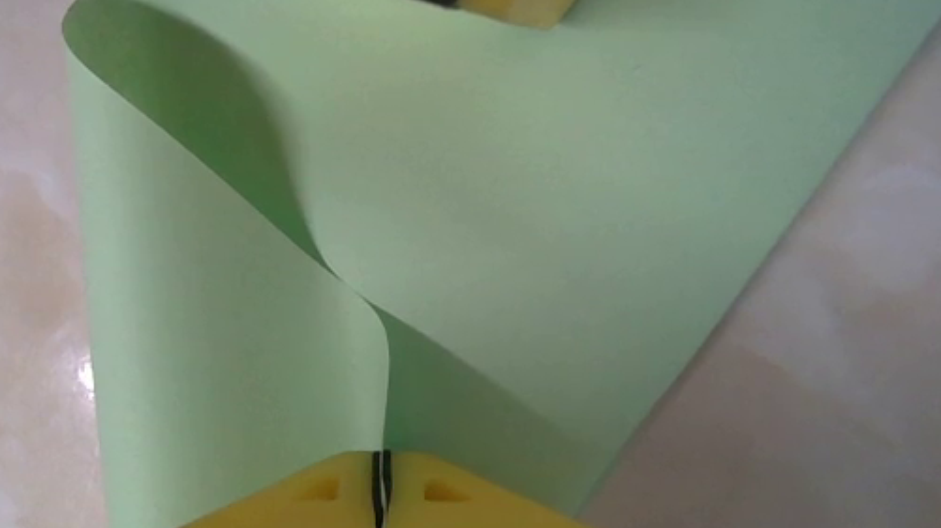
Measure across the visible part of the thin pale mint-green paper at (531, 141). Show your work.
True span ≈ 10.6 cm
Edges: (81, 181), (869, 112)
Apparent span = √((869 − 81)² + (181 − 112)²) = 791 px
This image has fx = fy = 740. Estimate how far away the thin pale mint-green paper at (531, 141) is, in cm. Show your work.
Distance = focal length × true span ÷ apparent span = 740 × 10.6 ÷ 791 = 9.9 cm
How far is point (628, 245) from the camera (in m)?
0.091
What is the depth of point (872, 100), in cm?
8.6
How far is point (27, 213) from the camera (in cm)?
11.7
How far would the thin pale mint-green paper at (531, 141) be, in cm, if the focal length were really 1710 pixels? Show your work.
Distance = focal length × true span ÷ apparent span = 1710 × 10.6 ÷ 791 = 22.9 cm
